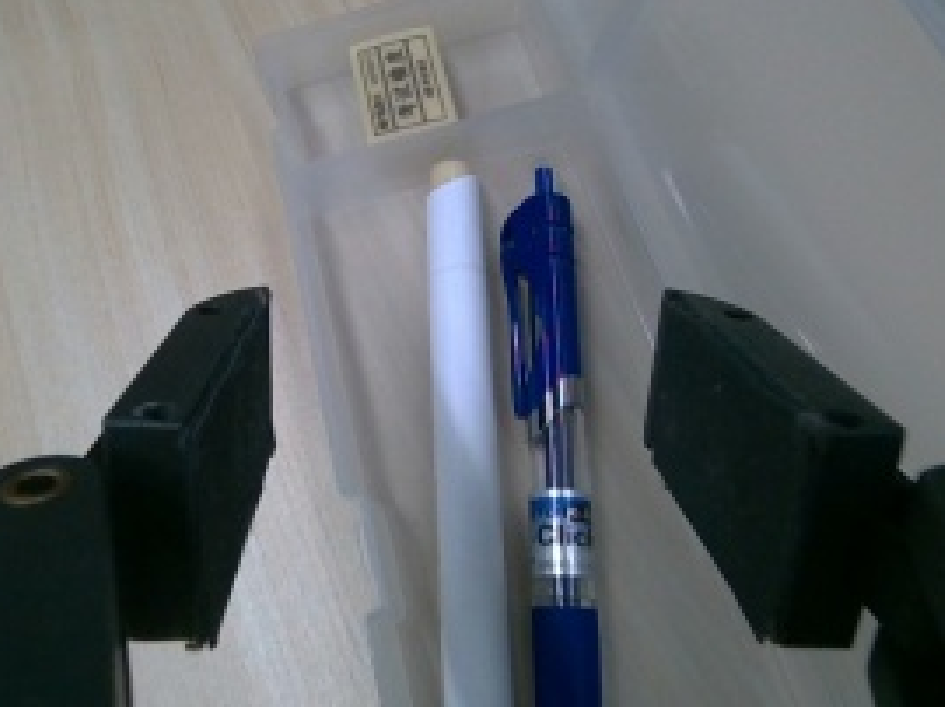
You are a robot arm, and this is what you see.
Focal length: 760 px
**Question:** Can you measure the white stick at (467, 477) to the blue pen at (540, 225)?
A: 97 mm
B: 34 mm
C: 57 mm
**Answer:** C

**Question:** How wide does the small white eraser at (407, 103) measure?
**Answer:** 22 mm

